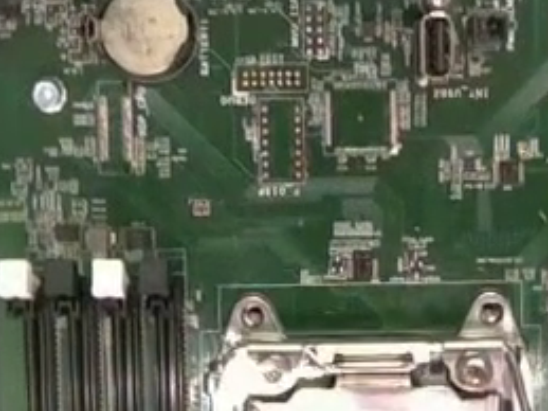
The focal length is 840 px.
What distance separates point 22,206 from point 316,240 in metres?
0.070

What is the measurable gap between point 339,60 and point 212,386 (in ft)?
0.270

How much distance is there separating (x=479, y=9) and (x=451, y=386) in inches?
3.45

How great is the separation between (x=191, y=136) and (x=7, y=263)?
4.9 centimetres

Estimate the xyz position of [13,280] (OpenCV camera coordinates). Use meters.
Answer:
(-0.056, 0.016, 0.186)

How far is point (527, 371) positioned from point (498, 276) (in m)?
0.024

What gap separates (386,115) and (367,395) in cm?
6.5

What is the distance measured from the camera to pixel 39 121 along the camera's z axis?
0.659 ft

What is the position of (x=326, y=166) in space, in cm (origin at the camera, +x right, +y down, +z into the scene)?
(1.3, -0.9, 19.7)

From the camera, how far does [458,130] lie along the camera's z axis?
193mm

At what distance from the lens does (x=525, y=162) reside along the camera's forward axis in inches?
7.59

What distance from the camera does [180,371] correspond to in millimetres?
201

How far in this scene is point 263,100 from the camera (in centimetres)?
19.6

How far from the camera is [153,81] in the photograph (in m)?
0.197

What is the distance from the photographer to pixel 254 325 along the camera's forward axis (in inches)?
7.90

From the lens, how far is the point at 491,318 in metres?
0.197

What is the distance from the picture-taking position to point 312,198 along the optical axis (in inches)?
7.78

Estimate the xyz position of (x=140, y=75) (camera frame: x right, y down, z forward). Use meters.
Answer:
(-0.030, -0.030, 0.192)
